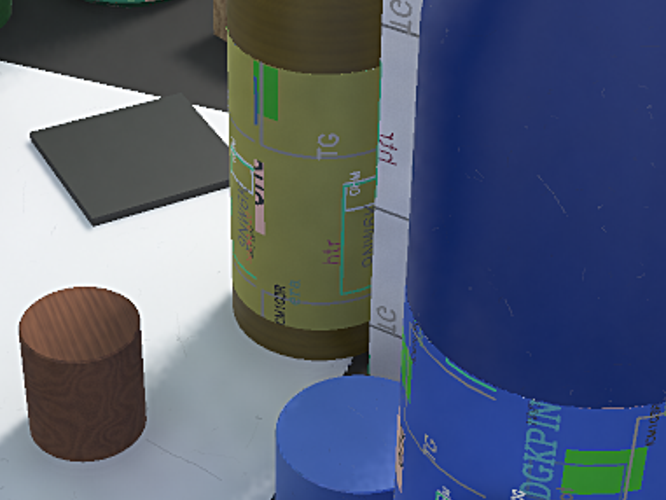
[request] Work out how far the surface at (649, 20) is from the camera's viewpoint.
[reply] 33.8 centimetres
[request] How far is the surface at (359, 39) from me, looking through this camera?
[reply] 55.3 centimetres
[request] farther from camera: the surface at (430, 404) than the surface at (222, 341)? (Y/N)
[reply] N
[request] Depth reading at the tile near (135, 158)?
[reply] 73.3 centimetres
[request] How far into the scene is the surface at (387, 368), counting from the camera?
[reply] 62.2 centimetres
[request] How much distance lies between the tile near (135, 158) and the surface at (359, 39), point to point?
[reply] 20.6 centimetres
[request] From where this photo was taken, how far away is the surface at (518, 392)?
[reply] 39.2 centimetres
